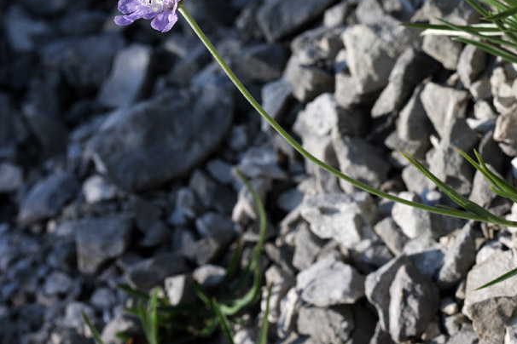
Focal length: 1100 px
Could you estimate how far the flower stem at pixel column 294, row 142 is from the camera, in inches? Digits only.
12
